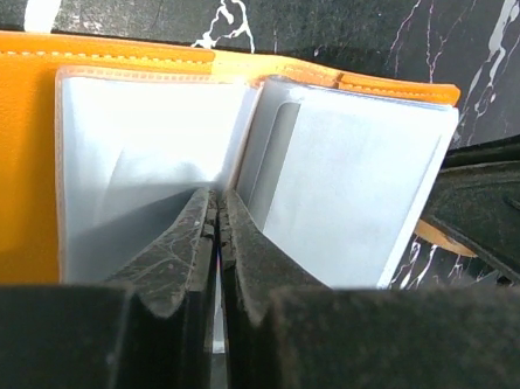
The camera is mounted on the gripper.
1. Find the distance between the orange cover at (4, 243) and the camera.
Maybe 11.3 cm.
2. What left-right shift would put the TCP in line with the orange cover at (4, 243)?
Something like 4.7 cm left.
